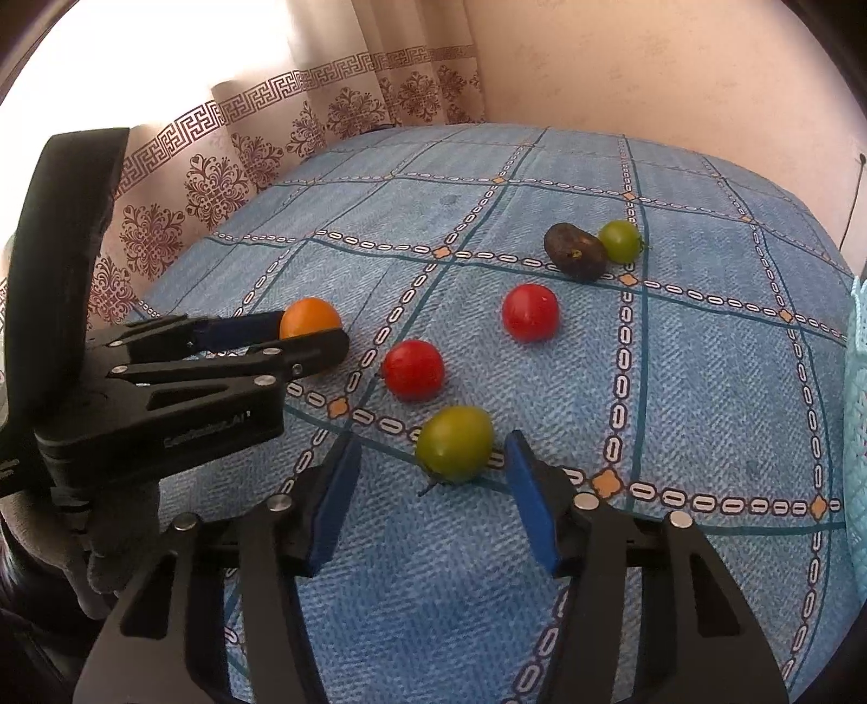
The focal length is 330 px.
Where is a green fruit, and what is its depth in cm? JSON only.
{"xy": [455, 443], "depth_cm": 11.2}
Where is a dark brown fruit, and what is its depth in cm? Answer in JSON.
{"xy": [576, 252], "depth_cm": 16.5}
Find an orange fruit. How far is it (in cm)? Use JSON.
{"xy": [309, 318], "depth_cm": 16.2}
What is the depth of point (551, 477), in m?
0.09
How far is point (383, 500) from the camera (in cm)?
12.4
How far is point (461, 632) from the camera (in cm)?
8.4
